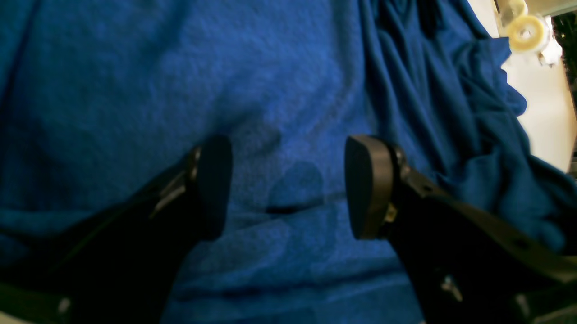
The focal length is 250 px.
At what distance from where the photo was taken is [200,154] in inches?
3.29

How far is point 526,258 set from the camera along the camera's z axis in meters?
0.05

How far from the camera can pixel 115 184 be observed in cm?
12.8

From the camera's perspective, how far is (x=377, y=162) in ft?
0.27
